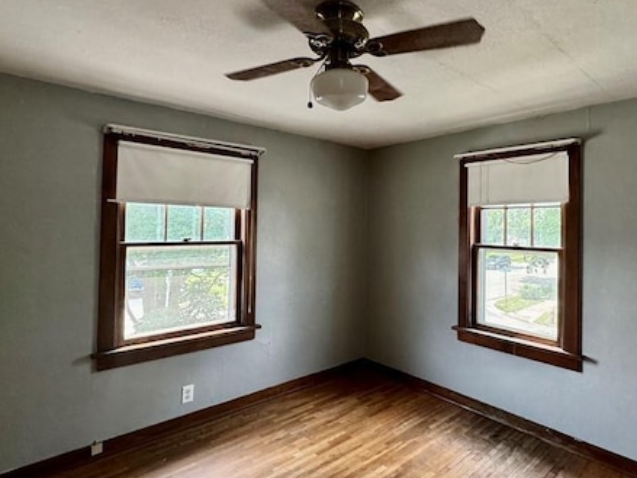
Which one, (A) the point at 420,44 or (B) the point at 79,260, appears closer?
(A) the point at 420,44

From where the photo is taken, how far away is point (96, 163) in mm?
2716

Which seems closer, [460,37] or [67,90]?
[460,37]

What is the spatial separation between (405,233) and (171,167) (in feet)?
6.98

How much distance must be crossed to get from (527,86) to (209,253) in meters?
2.58

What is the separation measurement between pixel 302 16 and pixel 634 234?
2354 millimetres

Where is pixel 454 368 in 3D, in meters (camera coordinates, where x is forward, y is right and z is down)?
(3.33, 1.20, 1.12)

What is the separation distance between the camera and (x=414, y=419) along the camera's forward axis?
3082 mm

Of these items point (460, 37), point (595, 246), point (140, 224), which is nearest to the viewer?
point (460, 37)

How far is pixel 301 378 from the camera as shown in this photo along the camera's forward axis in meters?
3.73

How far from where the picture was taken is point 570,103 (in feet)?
7.98

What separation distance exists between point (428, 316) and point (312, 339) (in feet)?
3.70

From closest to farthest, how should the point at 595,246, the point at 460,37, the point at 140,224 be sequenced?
the point at 460,37, the point at 595,246, the point at 140,224

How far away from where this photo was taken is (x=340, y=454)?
8.75ft

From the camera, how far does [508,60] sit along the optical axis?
1.86 m

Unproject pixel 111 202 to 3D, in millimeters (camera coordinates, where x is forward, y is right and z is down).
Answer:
(2743, -1338, -249)

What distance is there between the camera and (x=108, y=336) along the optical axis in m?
2.78

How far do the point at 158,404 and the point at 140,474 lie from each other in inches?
19.4

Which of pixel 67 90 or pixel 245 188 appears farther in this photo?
pixel 245 188

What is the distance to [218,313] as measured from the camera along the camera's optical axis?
3323 millimetres

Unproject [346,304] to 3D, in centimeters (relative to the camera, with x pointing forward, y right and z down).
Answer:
(406, 31, 67)

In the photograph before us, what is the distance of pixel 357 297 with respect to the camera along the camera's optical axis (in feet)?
13.6

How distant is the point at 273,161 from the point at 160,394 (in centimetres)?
199
